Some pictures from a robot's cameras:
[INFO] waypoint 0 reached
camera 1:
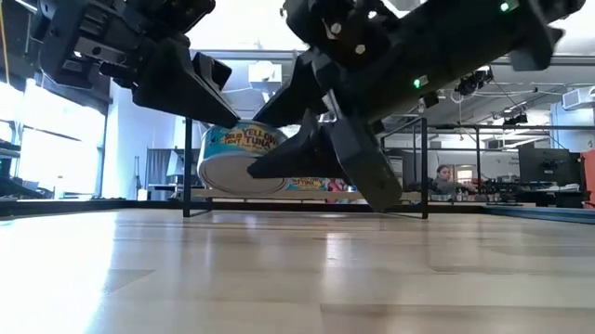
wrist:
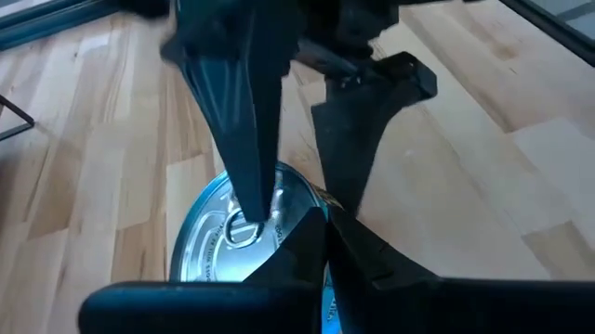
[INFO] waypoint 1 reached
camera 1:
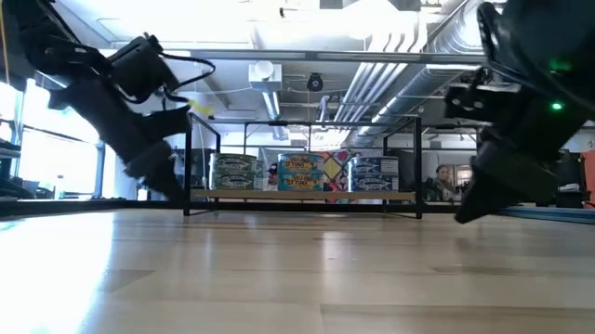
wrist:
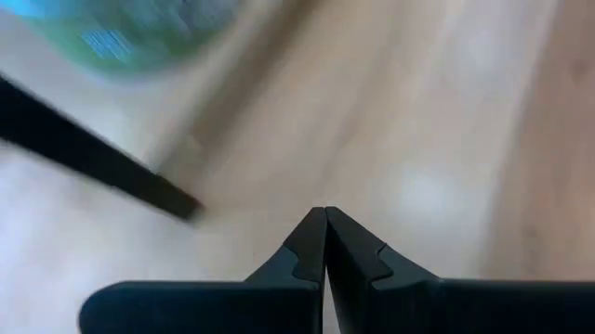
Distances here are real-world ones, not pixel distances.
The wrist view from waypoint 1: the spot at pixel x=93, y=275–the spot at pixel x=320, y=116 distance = 12.9 cm
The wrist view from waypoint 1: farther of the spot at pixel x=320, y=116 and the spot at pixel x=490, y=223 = the spot at pixel x=320, y=116
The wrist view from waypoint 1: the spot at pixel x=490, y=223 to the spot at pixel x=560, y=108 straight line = 7.0 cm
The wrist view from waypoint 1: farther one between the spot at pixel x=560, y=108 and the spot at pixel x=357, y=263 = the spot at pixel x=560, y=108
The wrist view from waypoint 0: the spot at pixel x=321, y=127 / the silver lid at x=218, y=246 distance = 8.6 cm
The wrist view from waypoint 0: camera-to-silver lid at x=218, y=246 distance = 13.5 cm
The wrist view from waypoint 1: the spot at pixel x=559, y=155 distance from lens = 13.2 cm
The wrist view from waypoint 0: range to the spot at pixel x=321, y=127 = 17.5 cm
